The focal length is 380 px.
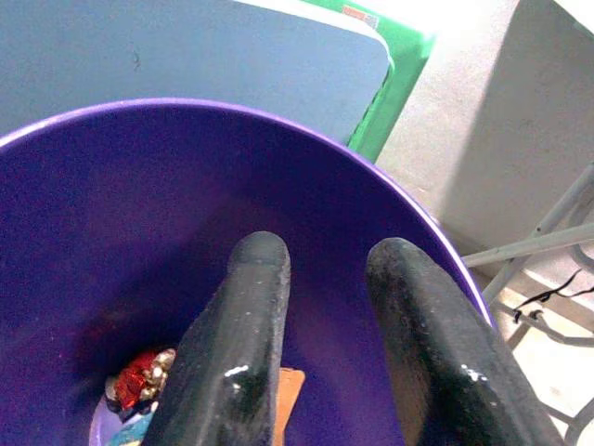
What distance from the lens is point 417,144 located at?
1006mm

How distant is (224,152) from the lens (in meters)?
0.266

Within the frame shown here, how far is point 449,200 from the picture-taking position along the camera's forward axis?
1.096 meters

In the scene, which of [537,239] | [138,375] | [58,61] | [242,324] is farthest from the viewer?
[537,239]

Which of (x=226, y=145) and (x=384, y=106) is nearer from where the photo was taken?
(x=226, y=145)

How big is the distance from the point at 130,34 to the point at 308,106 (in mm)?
157

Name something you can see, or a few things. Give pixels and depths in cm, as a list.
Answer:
- red wrapper (140, 376): 37.6 cm

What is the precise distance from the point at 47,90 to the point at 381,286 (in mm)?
254

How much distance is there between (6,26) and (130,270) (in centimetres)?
17.0

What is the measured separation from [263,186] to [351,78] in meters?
0.140

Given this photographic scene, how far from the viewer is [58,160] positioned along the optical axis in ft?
0.631

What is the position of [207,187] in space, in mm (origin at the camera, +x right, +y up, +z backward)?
(-69, 28, -279)

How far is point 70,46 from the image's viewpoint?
22.6cm

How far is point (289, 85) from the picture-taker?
316mm

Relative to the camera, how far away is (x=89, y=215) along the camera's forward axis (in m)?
0.230

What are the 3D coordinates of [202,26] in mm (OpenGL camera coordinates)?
(-67, 135, -253)

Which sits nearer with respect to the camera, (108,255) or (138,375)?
(108,255)

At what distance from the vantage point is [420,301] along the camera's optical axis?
6.8cm
